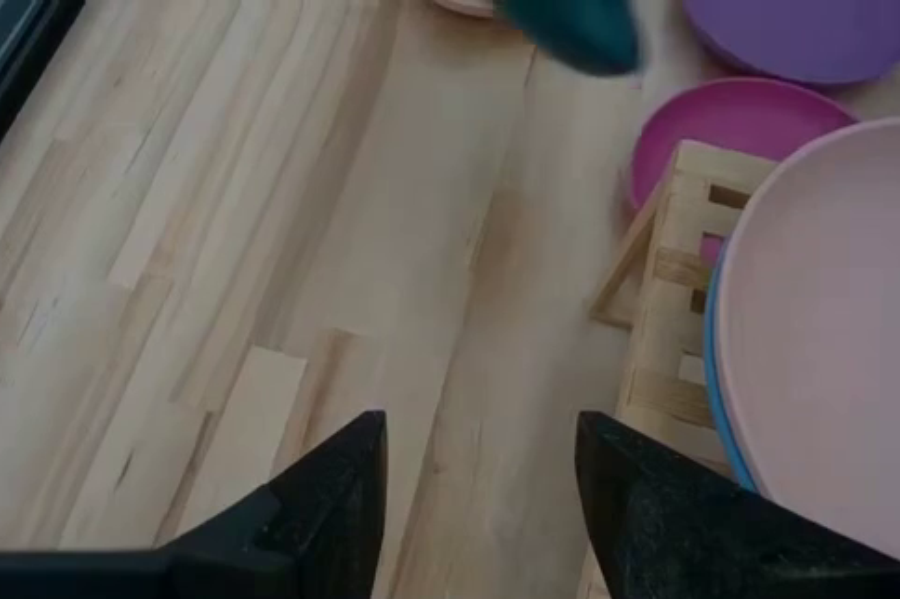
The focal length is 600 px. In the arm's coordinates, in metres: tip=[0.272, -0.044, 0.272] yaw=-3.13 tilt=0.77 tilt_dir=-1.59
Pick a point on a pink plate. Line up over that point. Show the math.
Pink plate: at (880, 335)
Going straight down, the gripper lands at: (445, 559)
Offset right in the picture ~ 0.147 m
Offset up in the picture ~ 0.058 m
Picture right, in the arm's axes = (cos(yaw), sin(yaw)) = (cos(-3.13), sin(-3.13)) = (-1.000, -0.012)
Picture up, in the arm's axes = (-sin(yaw), cos(yaw)) = (0.012, -1.000)
Move = offset right * picture right + offset up * picture up = 0.147 * (-1.000, -0.012) + 0.058 * (0.012, -1.000) = (-0.146, -0.060) m
New position = tip + move = (0.272, -0.044) + (-0.146, -0.060) = (0.126, -0.104) m
Distance to move = sqrt((-0.146)**2 + (-0.060)**2) = 0.158 m
Lined up to begin with (within 0.02 m)? 0.158 >= 0.02, so no
